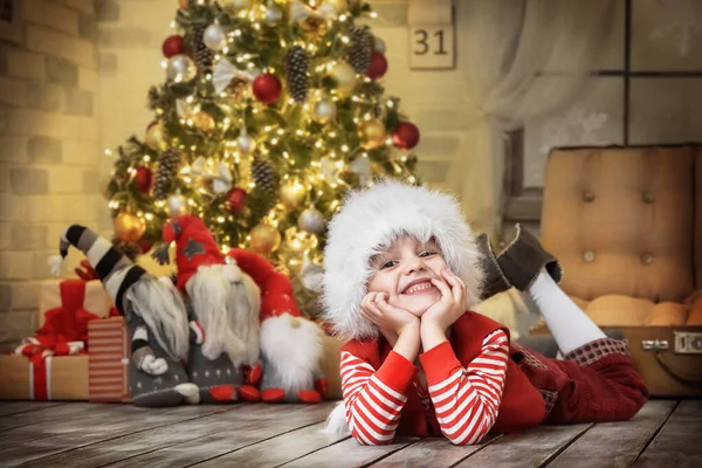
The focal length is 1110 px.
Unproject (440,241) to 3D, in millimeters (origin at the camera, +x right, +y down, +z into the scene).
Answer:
(177, 15, 2191)

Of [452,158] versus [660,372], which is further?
[452,158]

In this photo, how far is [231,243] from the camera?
393 cm

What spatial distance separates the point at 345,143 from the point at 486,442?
1.94 metres

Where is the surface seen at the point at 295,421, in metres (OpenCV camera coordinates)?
(-0.13, 0.46, 2.69)

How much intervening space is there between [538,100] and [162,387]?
250 centimetres

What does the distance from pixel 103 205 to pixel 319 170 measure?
146cm

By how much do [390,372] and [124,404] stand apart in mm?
1387

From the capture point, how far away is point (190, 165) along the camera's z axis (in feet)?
13.2

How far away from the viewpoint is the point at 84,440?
2.40 metres

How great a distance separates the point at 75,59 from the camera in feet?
15.6

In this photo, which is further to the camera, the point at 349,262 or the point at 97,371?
the point at 97,371

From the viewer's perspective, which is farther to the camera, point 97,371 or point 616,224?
point 616,224

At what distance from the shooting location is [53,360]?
3332 millimetres

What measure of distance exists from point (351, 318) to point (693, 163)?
6.84ft

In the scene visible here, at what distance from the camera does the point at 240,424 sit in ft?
8.73

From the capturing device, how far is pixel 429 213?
2.19m

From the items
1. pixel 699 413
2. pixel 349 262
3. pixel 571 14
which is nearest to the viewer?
pixel 349 262

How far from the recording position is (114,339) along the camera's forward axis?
3.23 metres

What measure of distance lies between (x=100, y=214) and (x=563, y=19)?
2.23 meters

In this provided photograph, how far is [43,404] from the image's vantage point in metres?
3.24

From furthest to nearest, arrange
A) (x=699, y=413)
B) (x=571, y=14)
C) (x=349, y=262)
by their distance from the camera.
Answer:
(x=571, y=14), (x=699, y=413), (x=349, y=262)

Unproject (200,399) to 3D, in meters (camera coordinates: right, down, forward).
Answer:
(-0.42, 0.47, 3.12)
